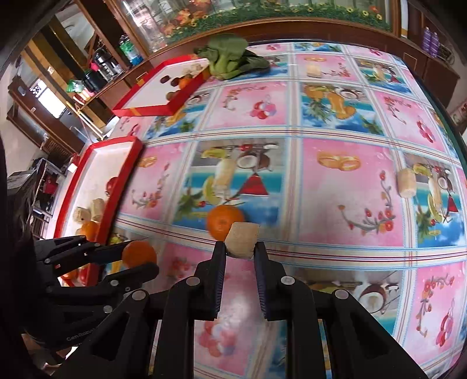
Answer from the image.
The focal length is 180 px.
Tell me the width of the beige chunk at x=242, y=237 in the real world. In m, please. Answer in a sentence.
That'd be about 0.020 m.
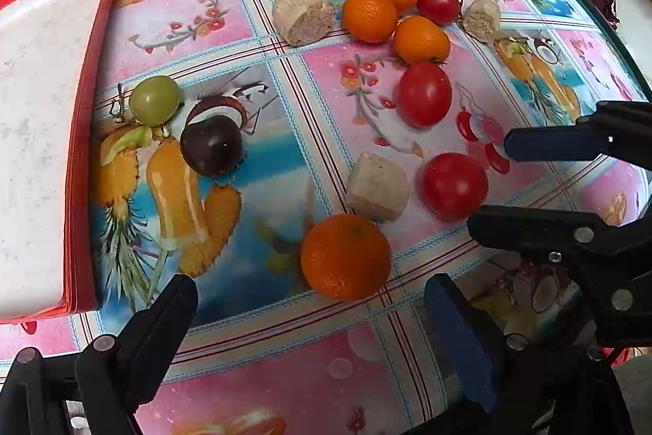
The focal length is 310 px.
Tell me the width of the orange at x=343, y=253 in the real world. In m, please. Answer in a sentence.
That'd be about 0.034 m.
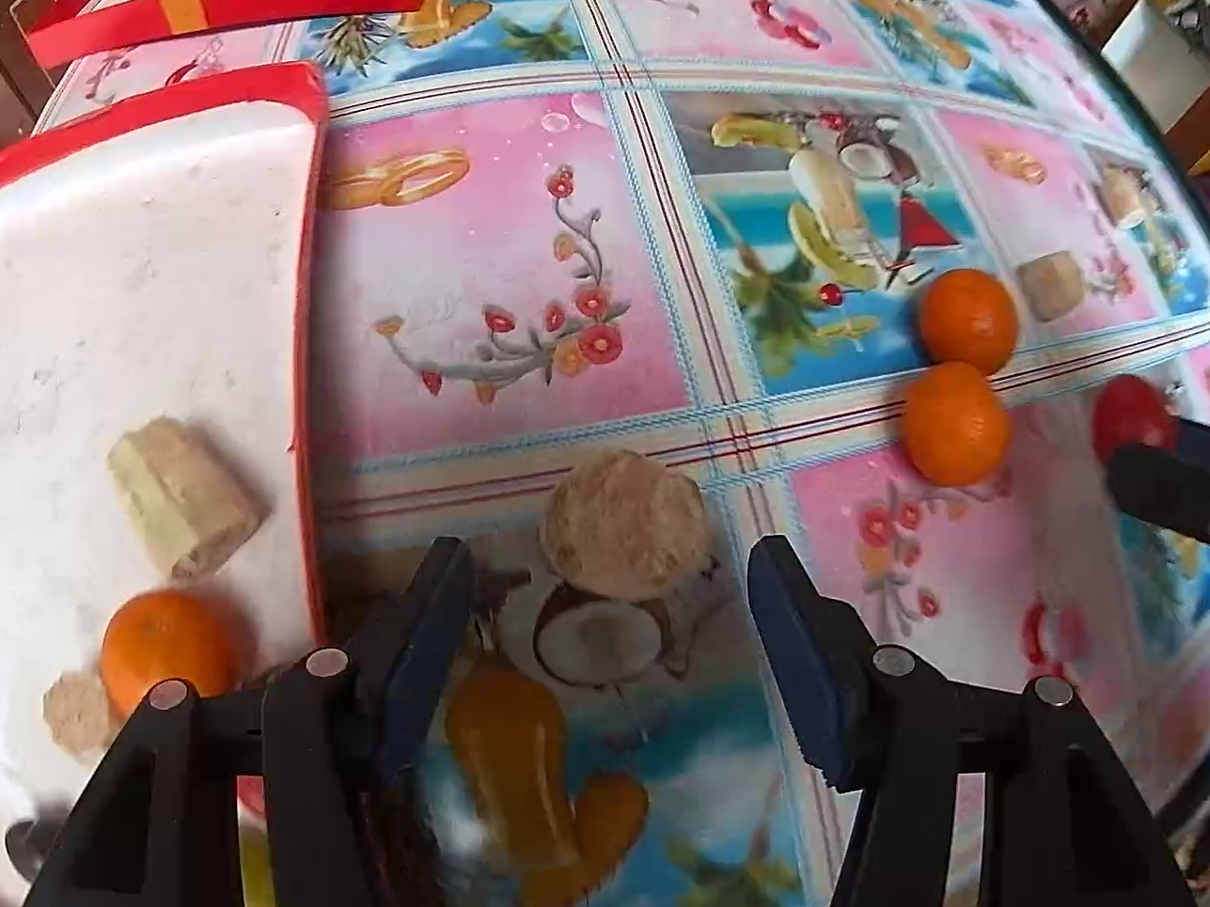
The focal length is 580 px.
Tell me the width of the round tan chunk at x=625, y=529 in the real world. In m, please. Answer in a sentence.
That'd be about 0.038 m.
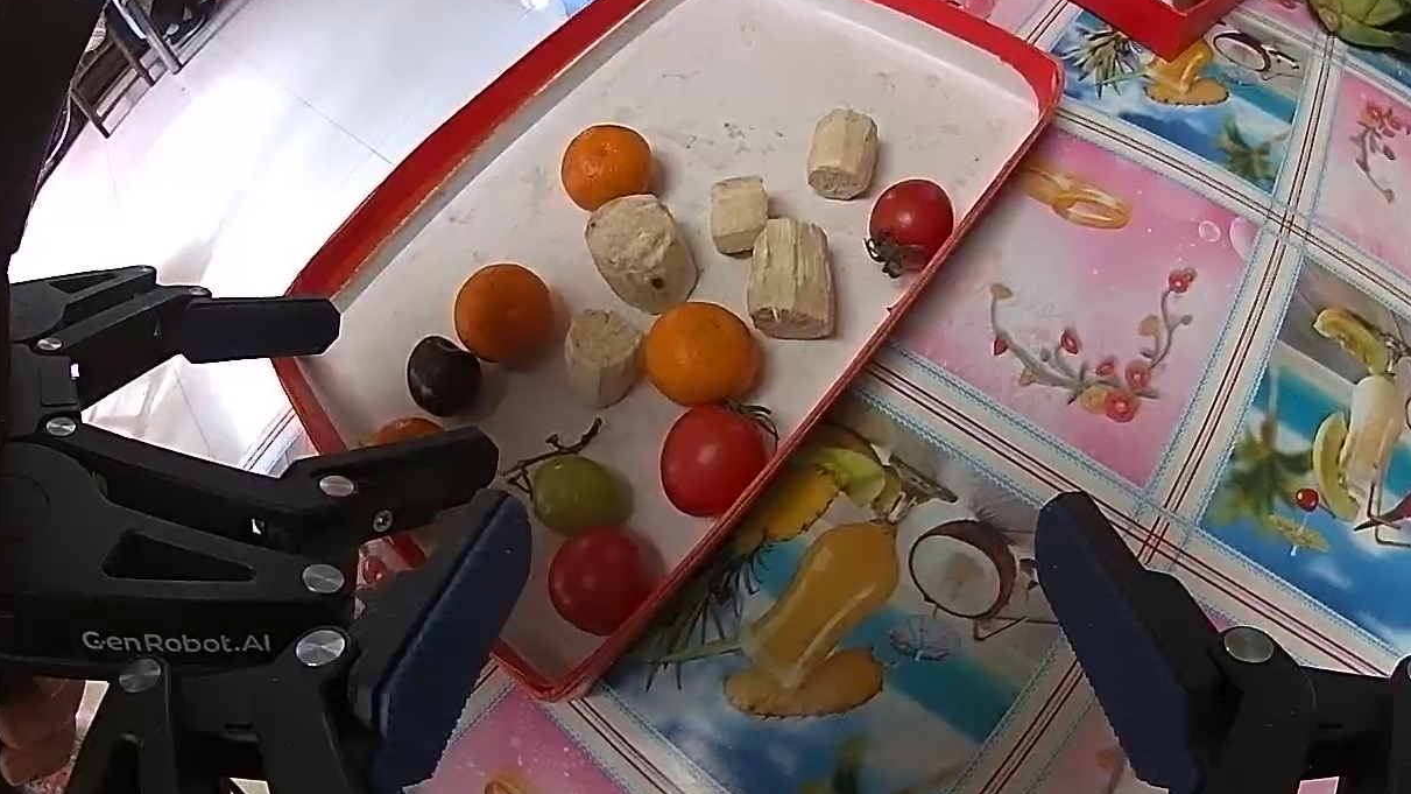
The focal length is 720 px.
Tell me the width of the red tomato at x=717, y=449 in the real world. In m, please. Answer in a sentence.
That'd be about 0.029 m.
